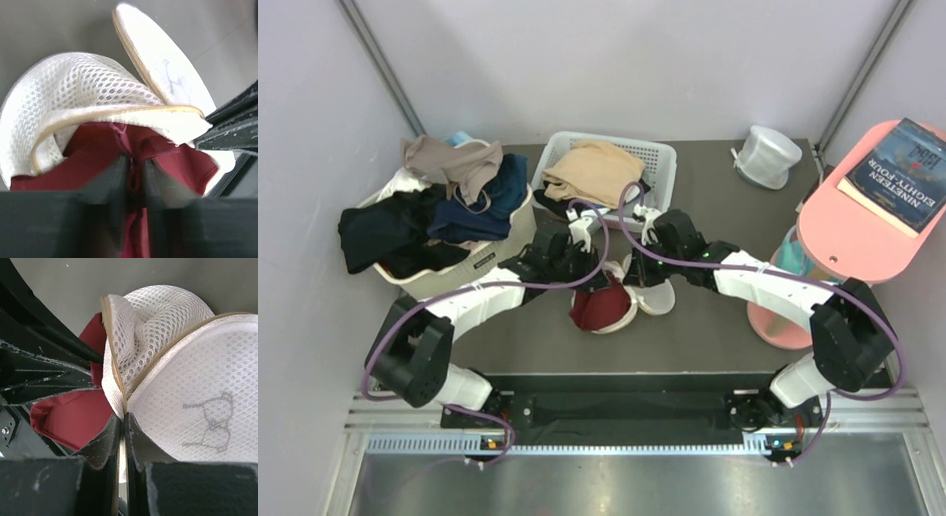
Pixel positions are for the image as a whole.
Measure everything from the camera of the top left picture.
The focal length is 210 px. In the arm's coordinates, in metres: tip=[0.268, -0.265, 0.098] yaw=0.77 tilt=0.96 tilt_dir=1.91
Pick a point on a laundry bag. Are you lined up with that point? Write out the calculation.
Laundry bag: at (83, 91)
Where the gripper would land if it went straight down: (94, 145)
Error right in the image ≈ -0.035 m
Error up in the image ≈ 0.044 m
Image right, in the arm's axes = (cos(yaw), sin(yaw)) = (cos(0.77), sin(0.77)) = (0.718, 0.696)
Image up, in the arm's axes = (-sin(yaw), cos(yaw)) = (-0.696, 0.718)
Move = error right · image right + error up · image up = -0.035 · (0.718, 0.696) + 0.044 · (-0.696, 0.718) = (-0.056, 0.007) m
New position = tip + move = (0.268, -0.265) + (-0.056, 0.007) = (0.212, -0.258) m
Length of the move = √((-0.056)² + 0.007²) = 0.056 m
Lined up (within 0.02 m)? 0.056 ≥ 0.02, so no
